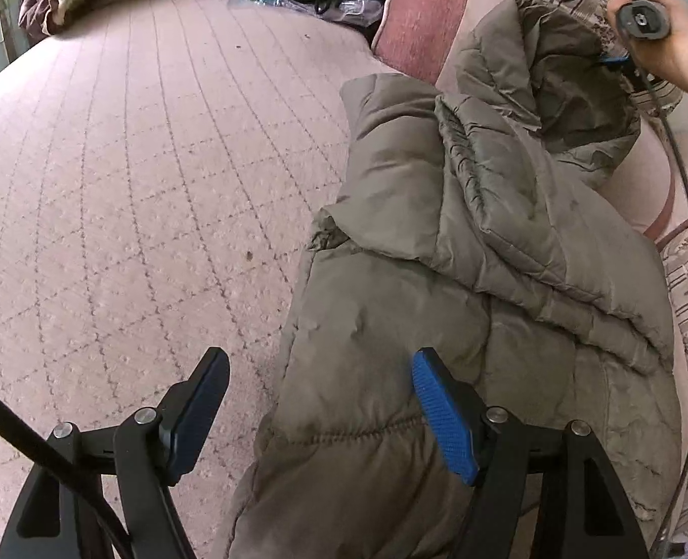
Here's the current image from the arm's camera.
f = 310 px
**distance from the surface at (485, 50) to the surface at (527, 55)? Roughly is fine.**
55 mm

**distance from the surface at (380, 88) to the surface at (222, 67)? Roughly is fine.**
166 mm

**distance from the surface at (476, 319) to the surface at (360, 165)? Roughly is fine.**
102 mm

